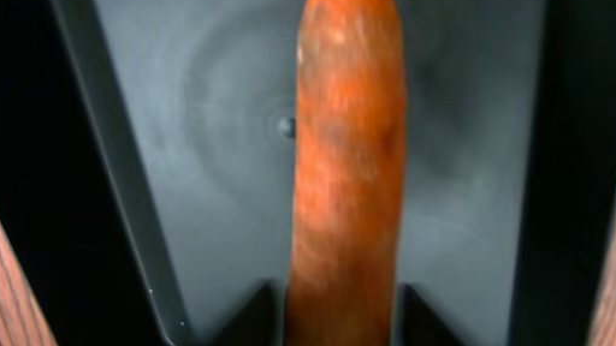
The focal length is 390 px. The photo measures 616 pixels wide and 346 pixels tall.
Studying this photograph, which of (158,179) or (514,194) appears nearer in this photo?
(514,194)

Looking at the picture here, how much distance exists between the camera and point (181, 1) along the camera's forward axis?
13.7cm

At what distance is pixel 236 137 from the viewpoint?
15.4 centimetres

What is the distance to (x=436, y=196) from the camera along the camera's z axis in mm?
144

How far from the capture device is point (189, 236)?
179 millimetres

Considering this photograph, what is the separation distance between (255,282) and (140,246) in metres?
0.057

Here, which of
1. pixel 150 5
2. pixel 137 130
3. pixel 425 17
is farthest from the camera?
pixel 137 130

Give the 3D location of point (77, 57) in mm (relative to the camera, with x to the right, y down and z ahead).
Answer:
(-89, -45, 157)

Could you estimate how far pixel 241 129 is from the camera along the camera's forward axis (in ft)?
0.500

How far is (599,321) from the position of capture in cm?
15.0

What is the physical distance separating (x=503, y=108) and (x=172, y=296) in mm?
170

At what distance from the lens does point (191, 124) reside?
15.7 cm

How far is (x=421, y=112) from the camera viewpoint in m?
0.132

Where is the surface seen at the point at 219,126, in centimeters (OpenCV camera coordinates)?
(-3.4, -1.8, 15.4)

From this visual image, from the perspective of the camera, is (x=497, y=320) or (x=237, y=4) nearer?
(x=237, y=4)

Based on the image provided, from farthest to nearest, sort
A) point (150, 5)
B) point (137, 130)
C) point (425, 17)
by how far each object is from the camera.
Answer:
point (137, 130), point (150, 5), point (425, 17)

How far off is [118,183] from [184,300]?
6.5 cm

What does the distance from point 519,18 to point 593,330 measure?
131 millimetres

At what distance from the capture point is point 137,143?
0.166 metres

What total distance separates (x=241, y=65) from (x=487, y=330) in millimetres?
149

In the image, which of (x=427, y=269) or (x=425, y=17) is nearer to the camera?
(x=425, y=17)

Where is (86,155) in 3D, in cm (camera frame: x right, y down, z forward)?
(-9.3, -0.7, 17.0)

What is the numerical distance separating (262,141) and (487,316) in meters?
0.119
